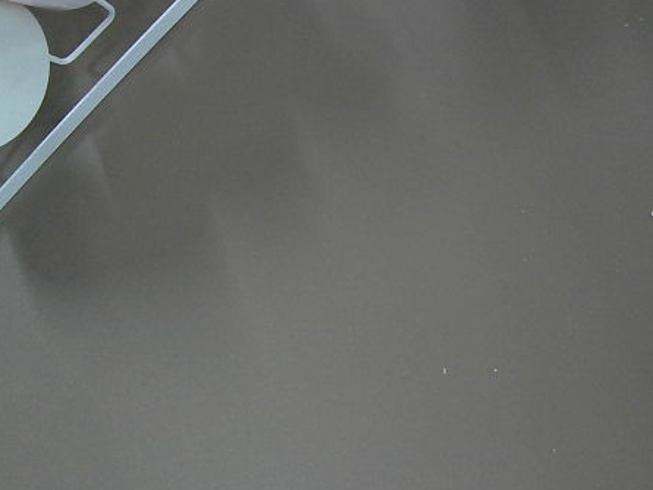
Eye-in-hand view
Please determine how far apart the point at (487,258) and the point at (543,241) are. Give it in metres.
The distance separating the point at (487,258) and the point at (543,241) is roughly 0.031 m.
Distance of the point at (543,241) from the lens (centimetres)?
The z-distance from the camera to the point at (543,241) is 36.1 cm.
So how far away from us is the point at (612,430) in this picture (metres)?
The depth of the point at (612,430) is 0.353 m.
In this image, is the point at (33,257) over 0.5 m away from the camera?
Nope.
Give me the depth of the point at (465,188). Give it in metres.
The point at (465,188) is at a depth of 0.369 m.
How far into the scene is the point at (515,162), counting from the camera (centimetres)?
In this image, the depth of the point at (515,162) is roughly 36.4 cm.
